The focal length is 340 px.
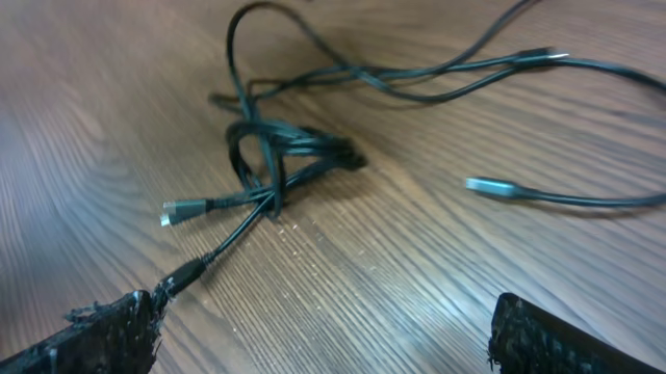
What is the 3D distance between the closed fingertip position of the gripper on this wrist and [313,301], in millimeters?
133

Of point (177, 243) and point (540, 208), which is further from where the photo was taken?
point (177, 243)

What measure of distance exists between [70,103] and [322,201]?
0.382 m

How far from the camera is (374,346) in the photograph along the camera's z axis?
198mm

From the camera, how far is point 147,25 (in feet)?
1.474

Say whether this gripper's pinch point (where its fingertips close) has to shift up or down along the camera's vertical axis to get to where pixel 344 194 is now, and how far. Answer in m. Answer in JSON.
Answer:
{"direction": "up", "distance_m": 0.028}

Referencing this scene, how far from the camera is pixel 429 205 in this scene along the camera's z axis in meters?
0.226

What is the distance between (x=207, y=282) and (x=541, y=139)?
0.254 meters

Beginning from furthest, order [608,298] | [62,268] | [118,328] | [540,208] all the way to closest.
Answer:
1. [62,268]
2. [540,208]
3. [608,298]
4. [118,328]

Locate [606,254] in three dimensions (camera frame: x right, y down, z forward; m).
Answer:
(0.151, 0.038, 0.184)

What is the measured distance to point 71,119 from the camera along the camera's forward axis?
15.96 inches

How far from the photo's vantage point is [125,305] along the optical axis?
0.260 feet

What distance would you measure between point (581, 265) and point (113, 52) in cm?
54.5

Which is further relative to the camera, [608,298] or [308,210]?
[308,210]

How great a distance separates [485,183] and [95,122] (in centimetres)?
41.4

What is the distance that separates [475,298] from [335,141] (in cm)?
12.9

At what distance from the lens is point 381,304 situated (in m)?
0.207

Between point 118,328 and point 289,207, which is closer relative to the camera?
point 118,328

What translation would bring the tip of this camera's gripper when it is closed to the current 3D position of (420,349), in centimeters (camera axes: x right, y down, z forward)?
(5.1, 5.8, 9.6)

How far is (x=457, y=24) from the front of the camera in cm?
28.6

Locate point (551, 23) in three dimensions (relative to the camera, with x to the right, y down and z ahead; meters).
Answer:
(0.170, -0.125, 0.259)

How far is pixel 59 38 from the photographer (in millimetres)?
515

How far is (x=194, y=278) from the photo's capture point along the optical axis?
0.824 feet

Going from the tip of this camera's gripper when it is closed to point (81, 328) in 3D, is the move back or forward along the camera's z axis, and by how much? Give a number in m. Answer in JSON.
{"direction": "back", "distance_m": 0.028}

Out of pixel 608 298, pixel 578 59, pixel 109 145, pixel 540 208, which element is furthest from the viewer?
pixel 109 145

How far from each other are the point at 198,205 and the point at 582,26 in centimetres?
31.5

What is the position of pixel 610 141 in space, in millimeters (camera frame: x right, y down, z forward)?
(174, -27, 208)
